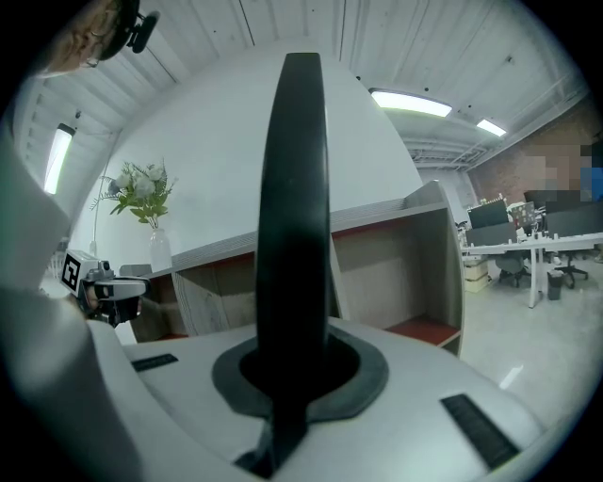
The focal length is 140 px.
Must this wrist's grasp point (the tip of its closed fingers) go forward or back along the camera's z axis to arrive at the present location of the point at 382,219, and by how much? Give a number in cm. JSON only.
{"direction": "forward", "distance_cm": 10.0}

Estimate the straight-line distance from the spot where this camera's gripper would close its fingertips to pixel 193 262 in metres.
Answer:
0.226

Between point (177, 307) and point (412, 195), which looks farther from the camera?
point (177, 307)

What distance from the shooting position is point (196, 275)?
0.925 feet

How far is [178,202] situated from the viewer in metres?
0.387

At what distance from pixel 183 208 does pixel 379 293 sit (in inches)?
25.12

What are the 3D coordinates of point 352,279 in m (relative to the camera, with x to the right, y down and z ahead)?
(0.121, 0.091, 0.330)

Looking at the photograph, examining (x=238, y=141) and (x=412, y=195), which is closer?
(x=412, y=195)

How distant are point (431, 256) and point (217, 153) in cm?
69.2

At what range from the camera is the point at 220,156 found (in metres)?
0.390

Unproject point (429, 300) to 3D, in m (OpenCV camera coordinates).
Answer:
(0.333, 0.156, 0.288)

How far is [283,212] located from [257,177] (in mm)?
376

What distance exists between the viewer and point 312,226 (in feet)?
0.189

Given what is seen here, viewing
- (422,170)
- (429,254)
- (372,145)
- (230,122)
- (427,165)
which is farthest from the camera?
(422,170)

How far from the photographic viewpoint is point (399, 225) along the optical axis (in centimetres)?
33.2

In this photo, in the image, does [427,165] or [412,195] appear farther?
[427,165]

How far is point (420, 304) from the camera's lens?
0.310m

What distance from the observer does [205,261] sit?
0.725 feet

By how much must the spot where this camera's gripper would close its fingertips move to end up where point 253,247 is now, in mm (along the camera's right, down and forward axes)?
(-70, -45, 110)

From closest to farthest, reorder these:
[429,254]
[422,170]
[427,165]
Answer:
[429,254] → [427,165] → [422,170]

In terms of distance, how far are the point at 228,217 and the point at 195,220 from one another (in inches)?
4.86

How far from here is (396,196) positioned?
0.342 metres

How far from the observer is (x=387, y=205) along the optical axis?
332mm

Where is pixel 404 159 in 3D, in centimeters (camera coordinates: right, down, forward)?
(31.4, -25.6, 35.0)

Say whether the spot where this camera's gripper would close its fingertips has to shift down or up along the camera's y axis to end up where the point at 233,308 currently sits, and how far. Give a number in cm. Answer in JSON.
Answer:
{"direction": "down", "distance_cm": 12.8}

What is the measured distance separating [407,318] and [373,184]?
15.03 inches

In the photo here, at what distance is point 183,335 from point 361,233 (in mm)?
650
